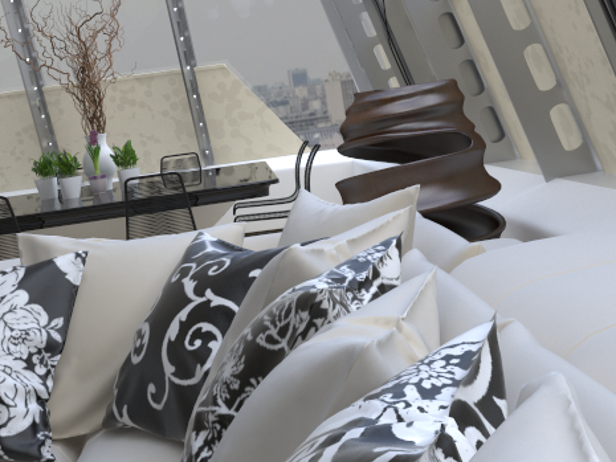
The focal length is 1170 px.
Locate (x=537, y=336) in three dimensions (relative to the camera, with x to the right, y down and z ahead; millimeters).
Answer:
(351, 163, 1793)

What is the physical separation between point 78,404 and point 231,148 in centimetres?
907

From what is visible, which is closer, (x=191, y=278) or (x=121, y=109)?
(x=191, y=278)

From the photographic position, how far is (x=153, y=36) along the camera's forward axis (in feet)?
38.4

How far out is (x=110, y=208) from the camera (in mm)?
7650

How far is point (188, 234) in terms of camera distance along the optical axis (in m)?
3.24

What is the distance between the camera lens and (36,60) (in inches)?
470

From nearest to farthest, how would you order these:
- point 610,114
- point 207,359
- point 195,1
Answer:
point 207,359 → point 610,114 → point 195,1

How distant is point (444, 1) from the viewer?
6620mm

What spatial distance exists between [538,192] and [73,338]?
2.60m

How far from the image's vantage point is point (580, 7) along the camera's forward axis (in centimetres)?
443

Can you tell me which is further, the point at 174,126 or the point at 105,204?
the point at 174,126

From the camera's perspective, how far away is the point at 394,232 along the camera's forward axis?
259cm

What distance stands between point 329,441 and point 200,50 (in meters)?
10.8

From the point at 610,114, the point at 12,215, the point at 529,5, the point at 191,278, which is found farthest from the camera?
the point at 12,215

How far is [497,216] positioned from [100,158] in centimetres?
507

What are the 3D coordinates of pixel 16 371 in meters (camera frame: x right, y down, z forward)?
(-0.68, 0.32, 2.90)

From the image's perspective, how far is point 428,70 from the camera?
8.11 meters

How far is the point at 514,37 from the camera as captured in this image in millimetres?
5126

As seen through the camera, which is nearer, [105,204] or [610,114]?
[610,114]

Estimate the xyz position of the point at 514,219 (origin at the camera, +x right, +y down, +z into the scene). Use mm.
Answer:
(855, -47, 4831)

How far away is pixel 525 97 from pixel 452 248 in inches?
103

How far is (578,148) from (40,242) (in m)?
2.77
